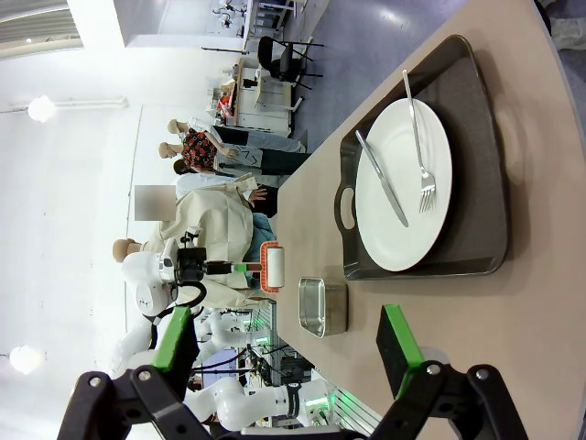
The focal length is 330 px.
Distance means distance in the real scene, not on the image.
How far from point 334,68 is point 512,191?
3.00 meters

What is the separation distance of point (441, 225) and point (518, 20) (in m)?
0.27

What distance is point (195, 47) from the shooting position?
3.89 metres

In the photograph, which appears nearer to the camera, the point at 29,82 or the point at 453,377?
the point at 453,377

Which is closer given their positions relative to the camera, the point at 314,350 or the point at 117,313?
the point at 314,350

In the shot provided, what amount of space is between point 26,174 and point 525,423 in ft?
18.82

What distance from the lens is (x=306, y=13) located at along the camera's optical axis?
3821mm

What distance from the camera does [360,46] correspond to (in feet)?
7.86

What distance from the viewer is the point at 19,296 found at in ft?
11.77

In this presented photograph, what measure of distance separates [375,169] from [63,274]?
484.1 cm

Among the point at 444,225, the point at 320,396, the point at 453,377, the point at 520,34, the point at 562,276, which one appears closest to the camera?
the point at 453,377

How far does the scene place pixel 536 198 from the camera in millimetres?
268

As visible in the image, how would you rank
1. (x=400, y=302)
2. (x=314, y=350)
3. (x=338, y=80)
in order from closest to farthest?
(x=400, y=302), (x=314, y=350), (x=338, y=80)

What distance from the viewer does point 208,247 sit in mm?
1728

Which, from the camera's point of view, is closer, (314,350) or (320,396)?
(314,350)

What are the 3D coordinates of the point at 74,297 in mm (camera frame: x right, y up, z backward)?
(-3098, -1010, -3893)

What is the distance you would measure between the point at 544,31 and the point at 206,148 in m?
3.14

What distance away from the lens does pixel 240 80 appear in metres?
4.08

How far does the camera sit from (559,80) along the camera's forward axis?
225 mm

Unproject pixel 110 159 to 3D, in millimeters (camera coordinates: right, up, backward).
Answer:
(-2723, 974, -4336)

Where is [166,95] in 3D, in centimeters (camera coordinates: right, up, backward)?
(-198.2, 201.1, -461.4)

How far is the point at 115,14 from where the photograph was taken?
3.00 m

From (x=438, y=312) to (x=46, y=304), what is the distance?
5107 millimetres
